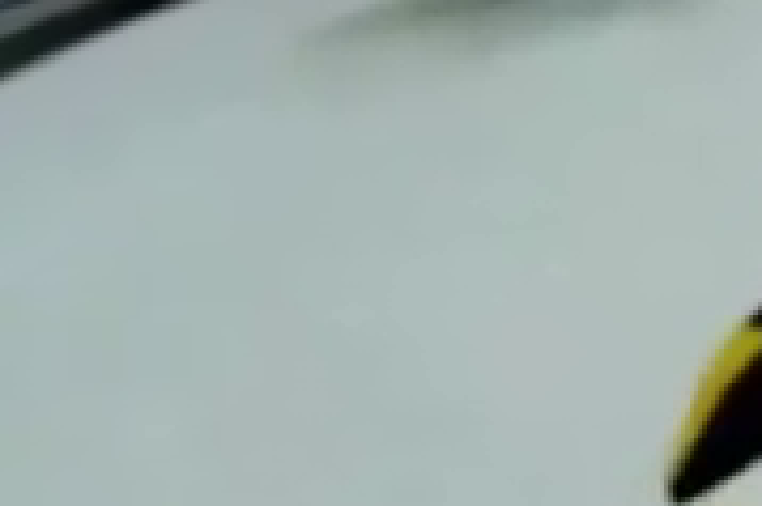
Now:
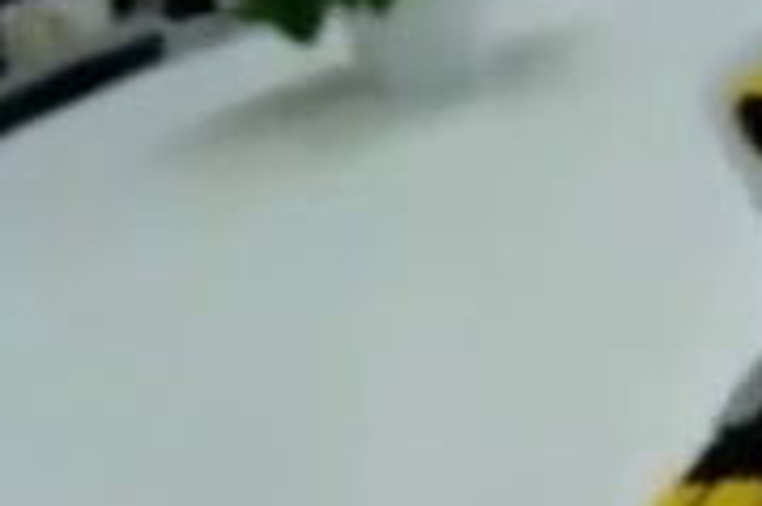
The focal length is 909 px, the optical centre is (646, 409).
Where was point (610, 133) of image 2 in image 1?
[752, 55]
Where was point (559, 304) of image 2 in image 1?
[703, 196]
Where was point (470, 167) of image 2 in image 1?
[618, 73]
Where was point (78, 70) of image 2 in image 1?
out of view
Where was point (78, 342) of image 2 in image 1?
[238, 197]
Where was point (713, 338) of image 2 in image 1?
out of view
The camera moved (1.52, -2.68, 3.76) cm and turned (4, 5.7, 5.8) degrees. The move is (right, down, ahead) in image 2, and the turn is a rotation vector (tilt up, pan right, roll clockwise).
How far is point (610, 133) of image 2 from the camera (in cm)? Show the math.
In image 1: (752, 55)
Lens distortion: too large to triangulate
Estimated depth ≈ 62.7 cm
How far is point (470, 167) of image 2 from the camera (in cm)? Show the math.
In image 1: (618, 73)
Lens distortion: too large to triangulate
Estimated depth ≈ 58.4 cm
